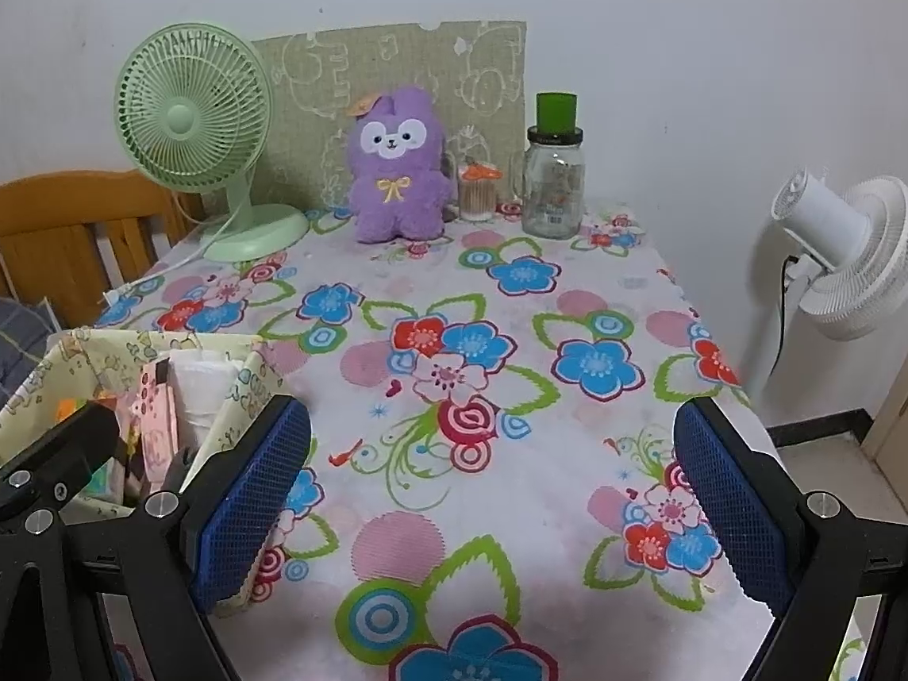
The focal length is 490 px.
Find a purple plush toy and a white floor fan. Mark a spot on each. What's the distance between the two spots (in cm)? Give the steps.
Purple plush toy: pixel (399, 191), depth ~ 62.6 cm
White floor fan: pixel (867, 241), depth ~ 59.3 cm
Offset in the image plane ~ 70.4 cm
Depth offset = 62.6 - 59.3 = 3.3 cm
Distance = sqrt(offset in the image plane**2 + depth offset**2) = sqrt(70.4**2 + 3.3**2) = 70.5 cm
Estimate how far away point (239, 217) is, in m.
0.64
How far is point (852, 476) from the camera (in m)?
1.00
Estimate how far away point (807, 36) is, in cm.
64.1
